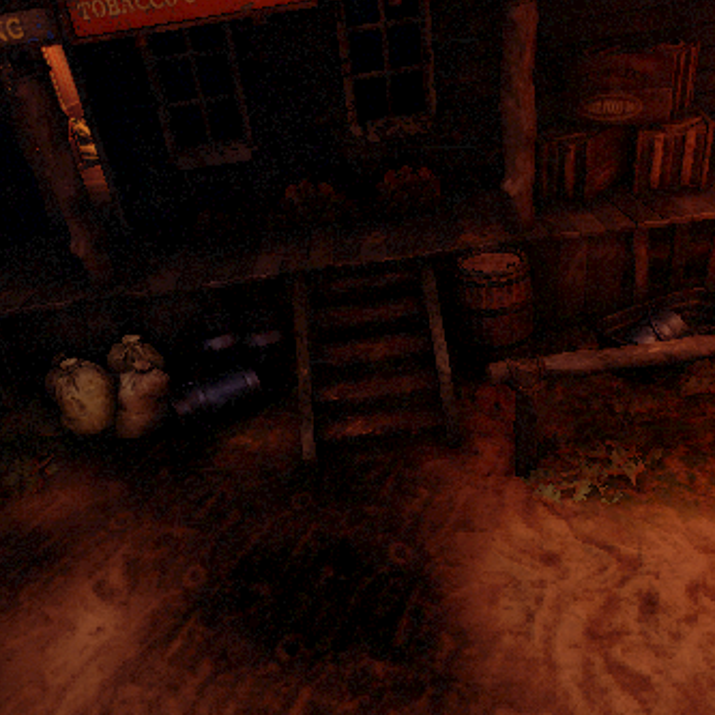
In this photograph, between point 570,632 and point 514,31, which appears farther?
point 514,31

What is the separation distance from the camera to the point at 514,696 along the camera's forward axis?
3.35 metres

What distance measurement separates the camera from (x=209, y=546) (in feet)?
15.5

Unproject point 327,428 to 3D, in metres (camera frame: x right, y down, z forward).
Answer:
(-0.25, 0.61, 5.60)

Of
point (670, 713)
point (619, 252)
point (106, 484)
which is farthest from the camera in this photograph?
point (619, 252)

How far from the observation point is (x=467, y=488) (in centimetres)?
493

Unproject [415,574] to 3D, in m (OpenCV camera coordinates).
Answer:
(0.37, 1.41, 4.25)

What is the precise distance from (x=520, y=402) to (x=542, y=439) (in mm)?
866

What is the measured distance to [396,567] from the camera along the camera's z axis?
4.32 m

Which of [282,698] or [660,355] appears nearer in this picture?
[282,698]

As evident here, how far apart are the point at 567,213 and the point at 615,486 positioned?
316 centimetres

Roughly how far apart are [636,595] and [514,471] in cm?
140

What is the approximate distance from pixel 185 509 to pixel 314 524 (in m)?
1.10

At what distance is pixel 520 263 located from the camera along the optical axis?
597 cm

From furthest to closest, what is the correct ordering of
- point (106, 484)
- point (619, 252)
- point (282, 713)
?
point (619, 252), point (106, 484), point (282, 713)

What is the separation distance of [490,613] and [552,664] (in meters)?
0.48

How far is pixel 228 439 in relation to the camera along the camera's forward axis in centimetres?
600

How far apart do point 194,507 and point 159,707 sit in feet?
5.87

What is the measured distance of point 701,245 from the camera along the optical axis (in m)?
6.65

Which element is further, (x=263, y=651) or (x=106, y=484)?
(x=106, y=484)

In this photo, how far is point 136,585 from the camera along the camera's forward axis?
4473mm

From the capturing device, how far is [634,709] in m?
3.18

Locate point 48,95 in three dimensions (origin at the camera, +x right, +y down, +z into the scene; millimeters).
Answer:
(-2550, -2091, 6042)
